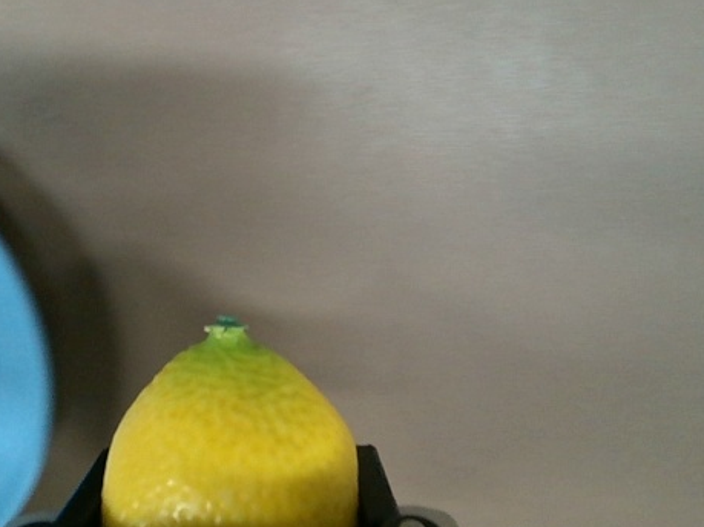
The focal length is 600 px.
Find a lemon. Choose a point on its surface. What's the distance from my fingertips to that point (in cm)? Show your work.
Where the fingertips would meet: at (238, 469), depth ~ 16.4 cm
Lemon: at (229, 497), depth ~ 10.6 cm
Forward = object depth - fingertip depth = 10.6 - 16.4 = -5.8 cm
Right of the fingertips ~ 0.2 cm
Down from the fingertips ~ -1.6 cm
Distance = sqrt(forward**2 + right**2 + down**2) = sqrt((-5.8)**2 + 0.2**2 + (-1.6)**2) = 6.0 cm
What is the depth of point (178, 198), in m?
0.21
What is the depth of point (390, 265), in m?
0.22
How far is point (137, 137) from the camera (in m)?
0.21
